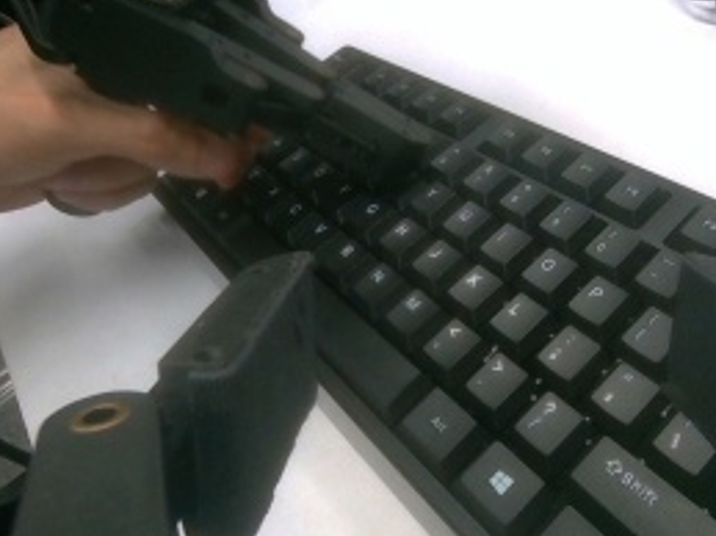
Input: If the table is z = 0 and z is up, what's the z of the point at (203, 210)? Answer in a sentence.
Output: Its height is 1.7 cm.
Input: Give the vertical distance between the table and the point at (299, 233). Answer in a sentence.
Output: It's 2.0 cm up.
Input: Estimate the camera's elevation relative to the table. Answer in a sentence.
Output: It's 16.9 cm up.
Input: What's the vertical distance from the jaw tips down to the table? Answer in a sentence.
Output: The drop is 8.0 cm.
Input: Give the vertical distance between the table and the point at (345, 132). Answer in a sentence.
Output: Its height is 4.8 cm.
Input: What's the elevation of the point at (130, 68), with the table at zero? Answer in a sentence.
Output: It's 9.3 cm up.
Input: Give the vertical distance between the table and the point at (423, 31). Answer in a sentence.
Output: It's 0.0 cm up.
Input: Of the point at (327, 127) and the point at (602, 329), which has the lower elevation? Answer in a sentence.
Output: The point at (602, 329) is lower.
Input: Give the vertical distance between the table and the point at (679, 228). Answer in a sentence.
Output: Its height is 2.1 cm.
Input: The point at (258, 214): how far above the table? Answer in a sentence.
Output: It's 1.7 cm up.
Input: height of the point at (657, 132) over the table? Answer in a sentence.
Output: Its height is 0.0 cm.
